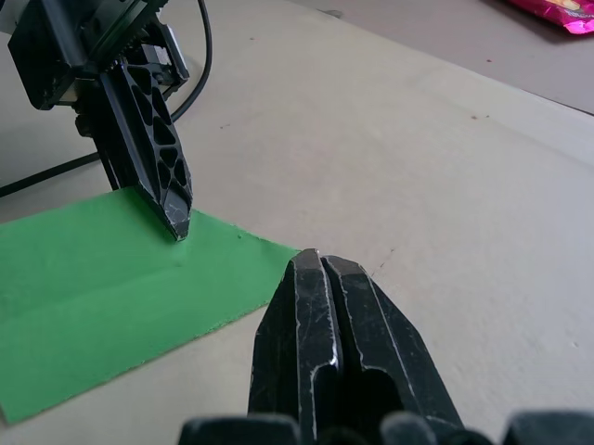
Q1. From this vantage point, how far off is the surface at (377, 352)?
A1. The depth of the surface at (377, 352) is 61 millimeters.

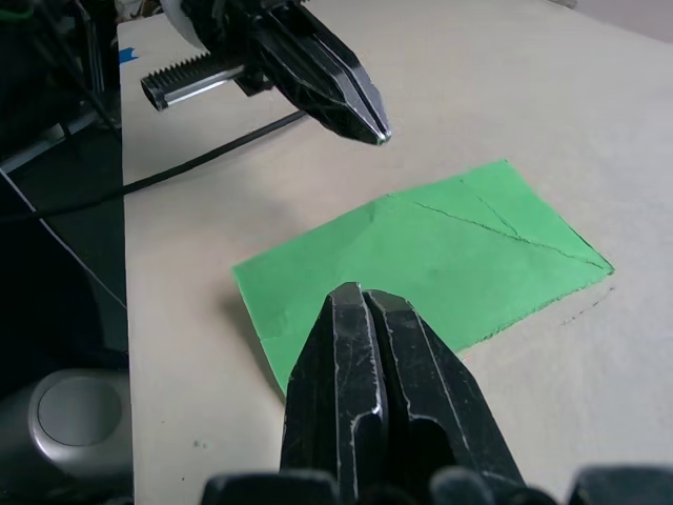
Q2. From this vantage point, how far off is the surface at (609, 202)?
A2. The depth of the surface at (609, 202) is 205 millimeters.

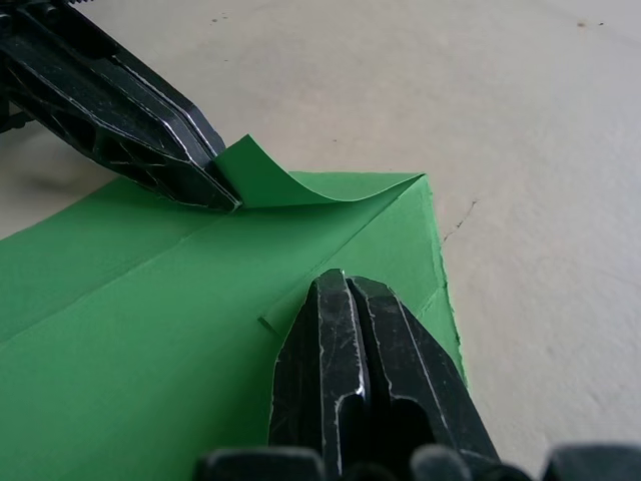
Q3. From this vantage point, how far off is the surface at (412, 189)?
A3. The depth of the surface at (412, 189) is 127 millimeters.

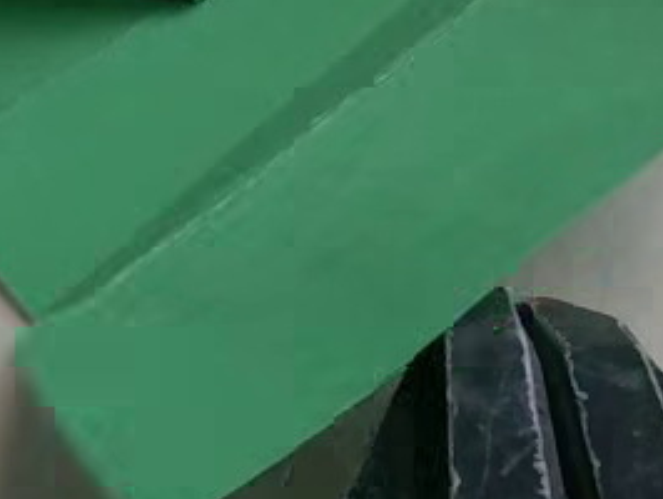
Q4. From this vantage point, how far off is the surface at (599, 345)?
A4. The depth of the surface at (599, 345) is 77 millimeters.

